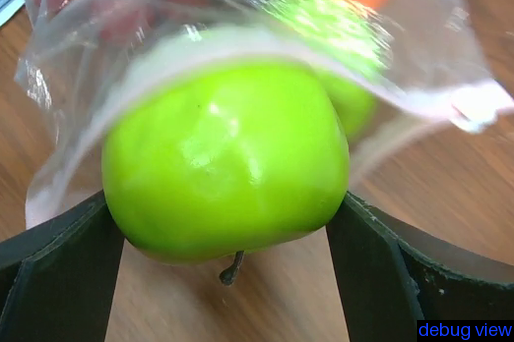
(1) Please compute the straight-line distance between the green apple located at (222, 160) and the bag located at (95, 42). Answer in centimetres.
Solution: 8
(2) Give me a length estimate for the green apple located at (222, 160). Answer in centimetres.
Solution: 8
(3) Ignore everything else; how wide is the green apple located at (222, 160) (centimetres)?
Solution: 5
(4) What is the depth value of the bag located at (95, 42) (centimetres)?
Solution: 15
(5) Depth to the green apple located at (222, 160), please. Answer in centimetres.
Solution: 10
